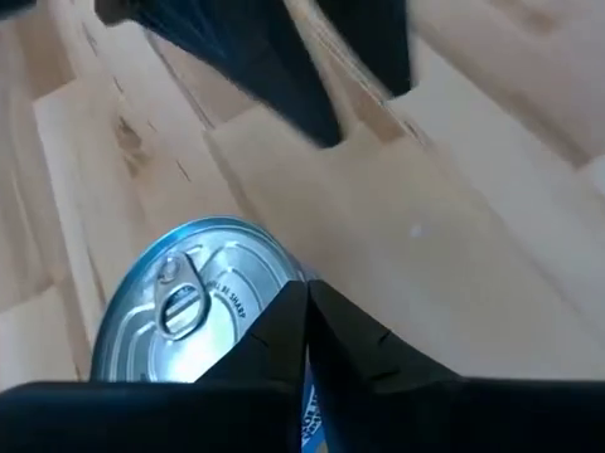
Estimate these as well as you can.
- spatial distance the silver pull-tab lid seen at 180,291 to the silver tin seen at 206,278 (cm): 1.0
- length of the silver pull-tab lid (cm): 2.9
